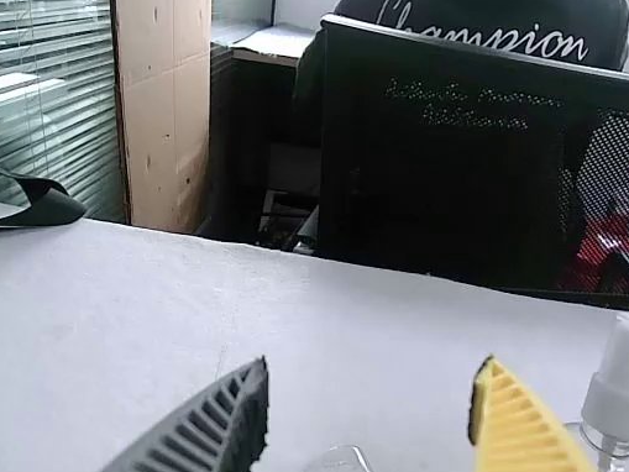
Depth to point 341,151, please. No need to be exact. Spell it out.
sixty-seven centimetres

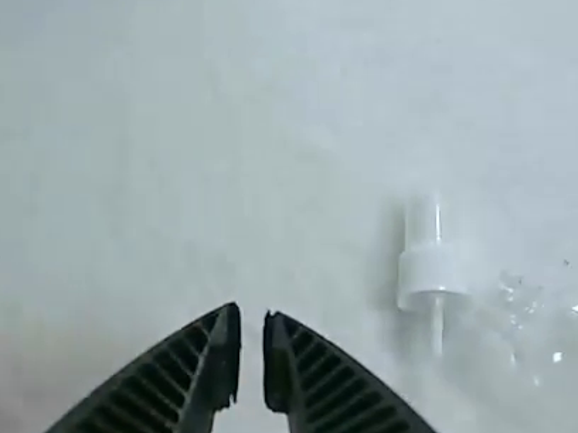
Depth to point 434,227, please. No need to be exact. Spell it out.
twenty-four centimetres

